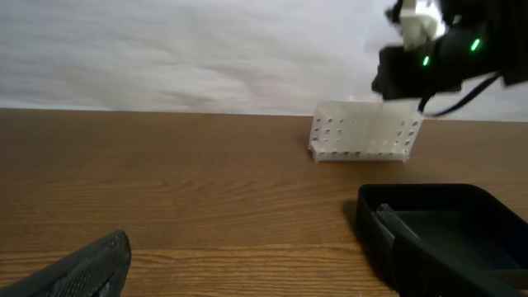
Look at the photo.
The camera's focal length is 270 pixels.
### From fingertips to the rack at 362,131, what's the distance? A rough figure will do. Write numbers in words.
forty-one centimetres

